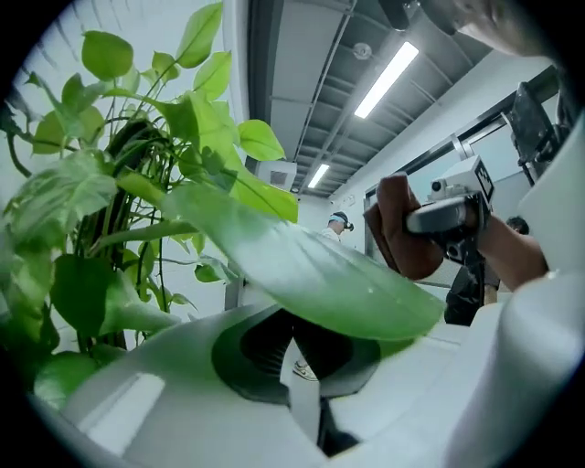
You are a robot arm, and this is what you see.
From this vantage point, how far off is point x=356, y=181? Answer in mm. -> 3226 mm
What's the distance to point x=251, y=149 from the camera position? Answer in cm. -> 33.8 cm
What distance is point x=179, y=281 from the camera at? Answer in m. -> 0.785 m
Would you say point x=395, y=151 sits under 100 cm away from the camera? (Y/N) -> N
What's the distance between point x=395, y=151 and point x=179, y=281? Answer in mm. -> 3486 mm
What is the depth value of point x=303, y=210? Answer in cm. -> 456.8 cm
